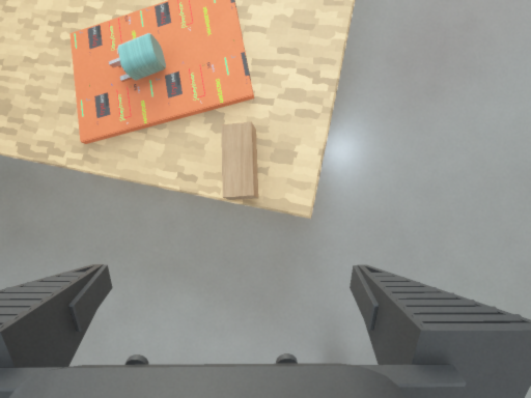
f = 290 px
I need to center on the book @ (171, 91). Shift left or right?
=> The lateral correction needed for the book @ (171, 91) is to the left.
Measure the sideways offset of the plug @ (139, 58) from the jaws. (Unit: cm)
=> Lining my fingers up with the plug @ (139, 58) takes a sideways move of 13.6 cm to the left.
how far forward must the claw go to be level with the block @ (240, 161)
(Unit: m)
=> Projected onto the approach axis, the distance from the fingertips to the block @ (240, 161) comes to 0.232 m.
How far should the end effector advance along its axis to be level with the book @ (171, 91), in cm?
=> The fingertips would draw even with the book @ (171, 91) after a forward move of 31.3 cm.
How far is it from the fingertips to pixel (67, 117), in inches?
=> Straight-line range from the fingertips to pixel (67, 117): 17.1 in.
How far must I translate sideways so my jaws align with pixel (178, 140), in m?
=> Compared with the fingertips, pixel (178, 140) sits off to the side by 0.095 m to the left.
